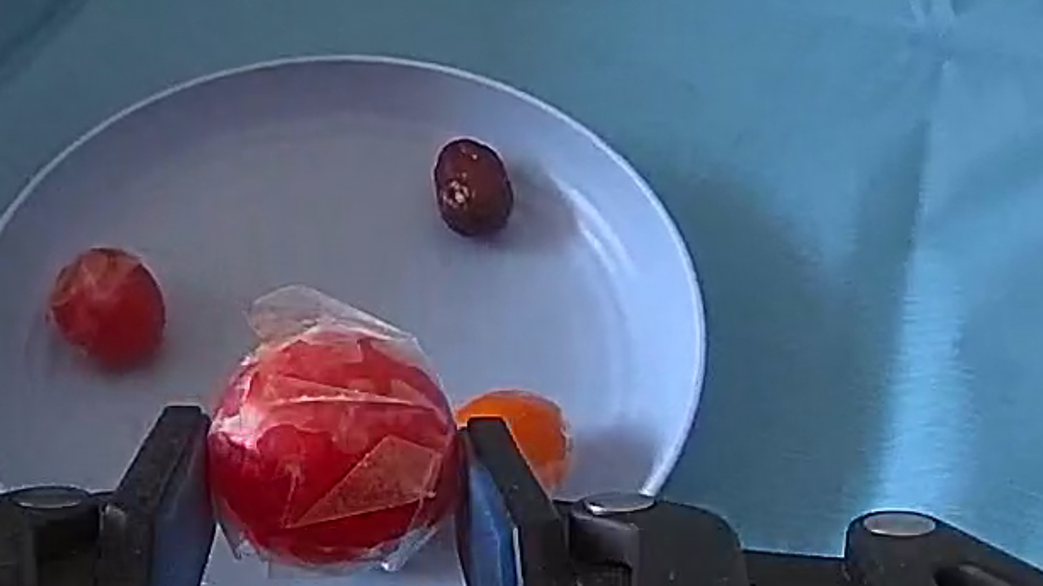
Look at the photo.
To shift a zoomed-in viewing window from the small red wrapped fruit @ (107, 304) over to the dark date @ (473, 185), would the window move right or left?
right
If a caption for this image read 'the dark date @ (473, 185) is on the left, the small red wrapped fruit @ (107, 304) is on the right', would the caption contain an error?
yes
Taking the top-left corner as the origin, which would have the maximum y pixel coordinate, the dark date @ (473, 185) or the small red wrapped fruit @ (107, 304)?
the small red wrapped fruit
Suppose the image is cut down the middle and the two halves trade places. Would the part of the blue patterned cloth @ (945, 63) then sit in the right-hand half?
no
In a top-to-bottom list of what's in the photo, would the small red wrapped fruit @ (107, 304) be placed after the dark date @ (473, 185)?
yes
